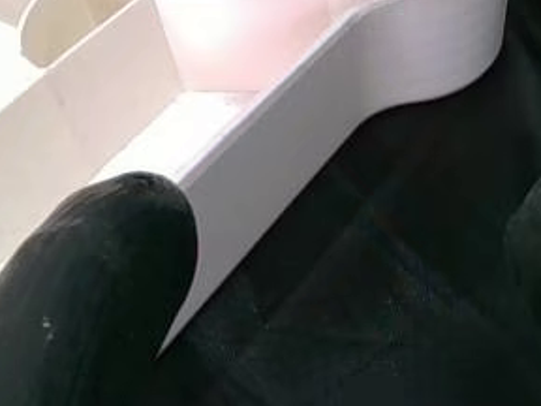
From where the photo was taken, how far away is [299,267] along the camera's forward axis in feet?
0.559

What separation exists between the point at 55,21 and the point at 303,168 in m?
0.076

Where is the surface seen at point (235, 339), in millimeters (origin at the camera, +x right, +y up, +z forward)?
(-7, -28, 162)

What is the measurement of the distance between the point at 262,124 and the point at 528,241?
6.8 centimetres

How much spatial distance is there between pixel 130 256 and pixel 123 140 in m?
0.125

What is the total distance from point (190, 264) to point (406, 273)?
0.074 m

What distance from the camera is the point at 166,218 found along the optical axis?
9.0cm

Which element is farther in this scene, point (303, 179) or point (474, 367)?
point (303, 179)

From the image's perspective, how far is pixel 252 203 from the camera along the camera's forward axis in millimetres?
164

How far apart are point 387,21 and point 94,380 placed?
127 millimetres

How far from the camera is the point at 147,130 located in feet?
0.660

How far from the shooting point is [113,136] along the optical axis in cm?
19.3

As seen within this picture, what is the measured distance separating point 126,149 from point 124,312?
0.426 ft

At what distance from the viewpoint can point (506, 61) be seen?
0.197 m

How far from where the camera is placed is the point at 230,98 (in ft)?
0.669

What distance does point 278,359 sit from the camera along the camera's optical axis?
0.517 ft

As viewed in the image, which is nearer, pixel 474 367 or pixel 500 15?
pixel 474 367

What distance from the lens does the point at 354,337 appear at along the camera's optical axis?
0.515 ft

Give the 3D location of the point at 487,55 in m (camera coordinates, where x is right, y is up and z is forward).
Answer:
(0.054, 0.037, 0.190)

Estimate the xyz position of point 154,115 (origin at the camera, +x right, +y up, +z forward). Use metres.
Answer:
(-0.031, 0.023, 0.202)
